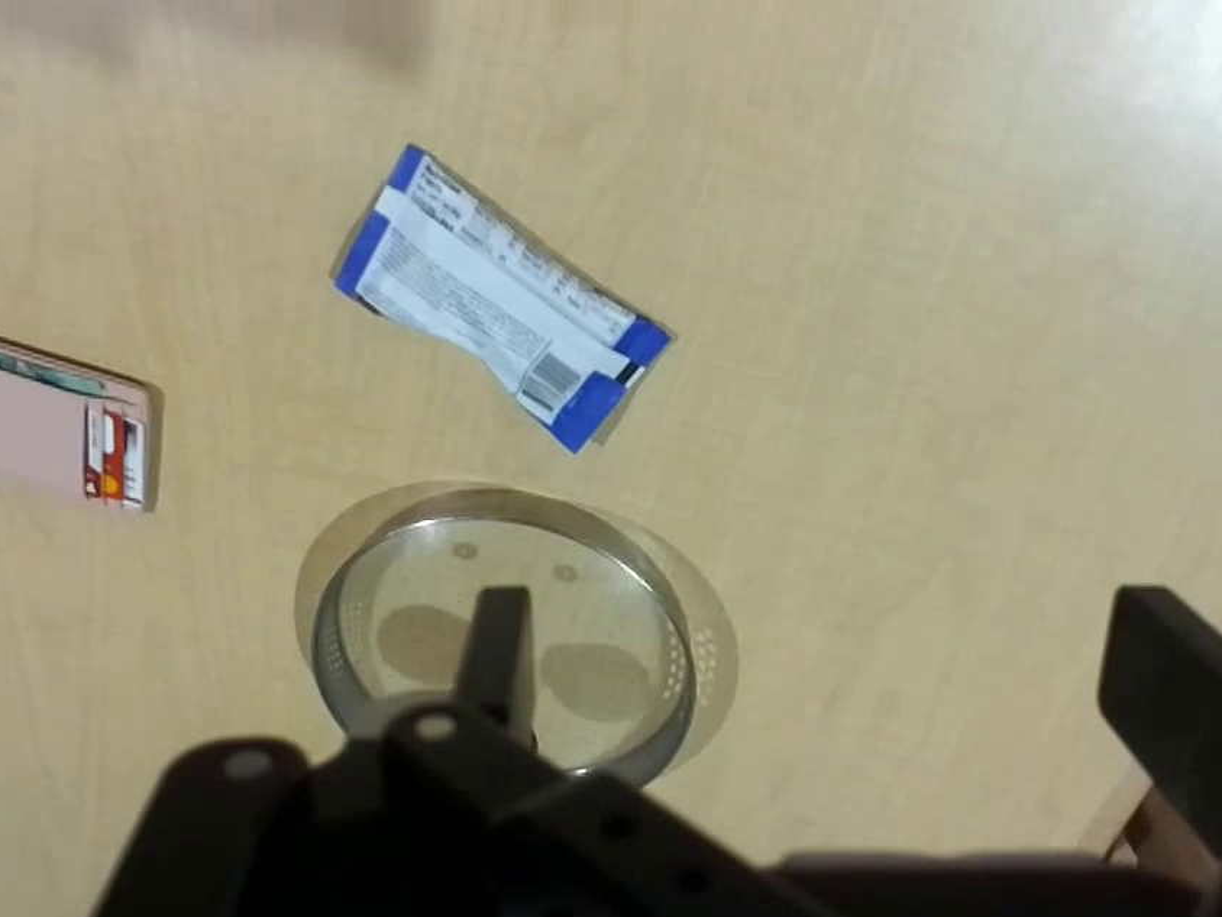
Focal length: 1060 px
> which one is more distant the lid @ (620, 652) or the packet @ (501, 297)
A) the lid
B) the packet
A
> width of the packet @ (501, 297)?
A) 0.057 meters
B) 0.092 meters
A
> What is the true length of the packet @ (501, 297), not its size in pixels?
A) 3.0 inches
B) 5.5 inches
B
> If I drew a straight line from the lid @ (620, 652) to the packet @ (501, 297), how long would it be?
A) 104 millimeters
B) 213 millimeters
B
